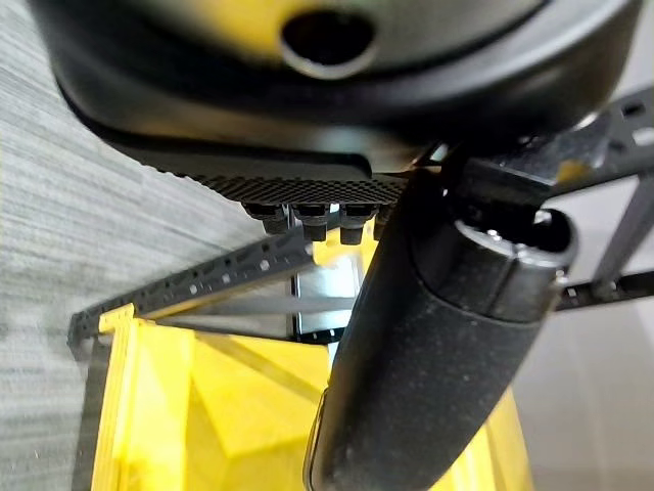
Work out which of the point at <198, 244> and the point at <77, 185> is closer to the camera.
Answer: point at <77, 185>
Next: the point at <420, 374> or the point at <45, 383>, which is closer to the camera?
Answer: point at <420, 374>
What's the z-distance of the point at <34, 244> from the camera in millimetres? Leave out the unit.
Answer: 481
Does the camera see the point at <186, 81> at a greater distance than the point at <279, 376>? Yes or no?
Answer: no
